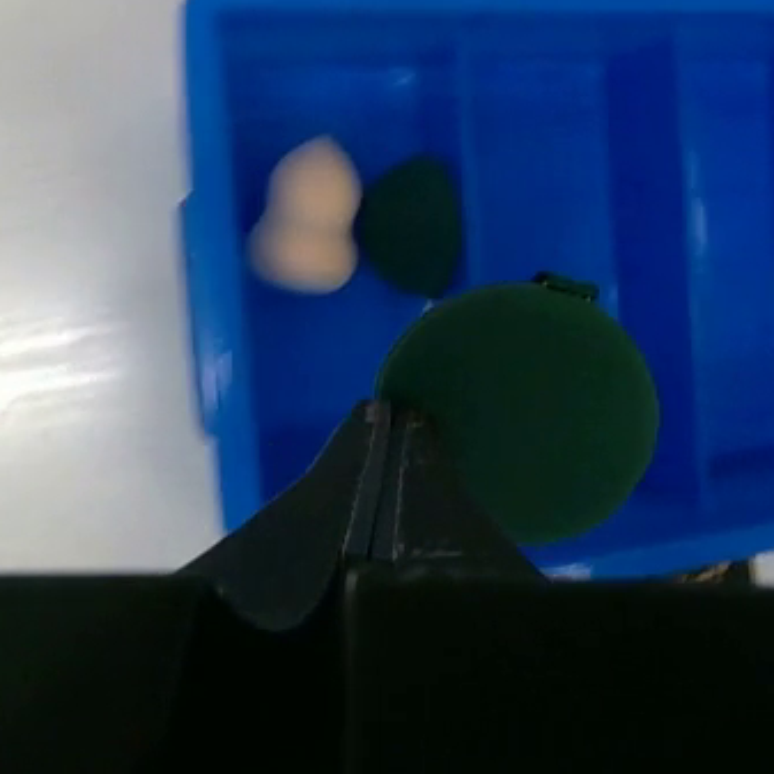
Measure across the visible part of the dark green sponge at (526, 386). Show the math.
True size: about 4.4 cm
Edges: (448, 301), (626, 496)
Size in the image = sqrt((626 - 448)^2 + (496 - 301)^2) = 264 px
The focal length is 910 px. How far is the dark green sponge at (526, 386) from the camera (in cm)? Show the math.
Distance = focal length * true size / size in the image = 910 * 4.4 / 264 = 15.2 cm
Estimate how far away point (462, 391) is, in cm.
14.3
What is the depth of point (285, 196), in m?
0.311
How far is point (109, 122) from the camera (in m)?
0.328
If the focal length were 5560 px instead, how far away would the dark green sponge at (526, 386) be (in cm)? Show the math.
Distance = focal length * true size / size in the image = 5560 * 4.4 / 264 = 92.7 cm
